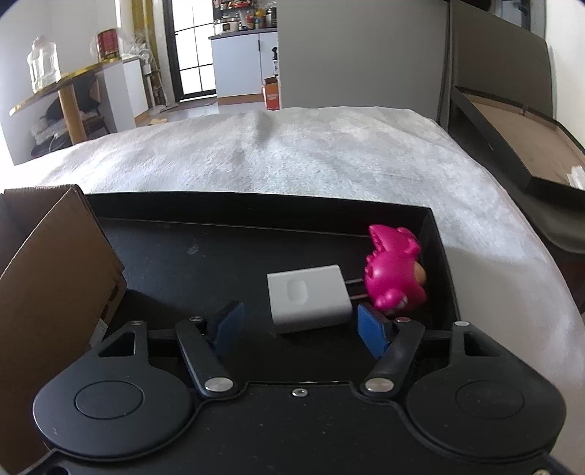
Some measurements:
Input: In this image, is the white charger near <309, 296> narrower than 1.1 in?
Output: no
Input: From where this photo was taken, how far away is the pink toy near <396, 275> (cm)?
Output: The z-distance from the camera to the pink toy near <396, 275> is 13.9 cm.
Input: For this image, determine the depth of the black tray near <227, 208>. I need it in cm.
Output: The z-distance from the camera to the black tray near <227, 208> is 20.9 cm.
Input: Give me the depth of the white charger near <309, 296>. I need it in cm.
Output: The camera is separated from the white charger near <309, 296> by 14.4 cm.
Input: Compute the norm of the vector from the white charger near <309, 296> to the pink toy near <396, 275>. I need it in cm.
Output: The vector from the white charger near <309, 296> to the pink toy near <396, 275> has a length of 4.8 cm.
